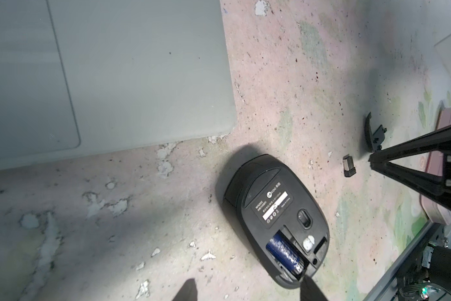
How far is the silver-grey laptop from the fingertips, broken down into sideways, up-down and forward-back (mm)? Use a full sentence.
Along the gripper's own axes, the silver-grey laptop is offset from the fingertips by 71 millimeters left, 79 millimeters up and 42 millimeters forward.

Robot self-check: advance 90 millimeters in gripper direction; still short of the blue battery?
no

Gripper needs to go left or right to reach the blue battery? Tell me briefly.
The blue battery is positioned to the gripper's right.

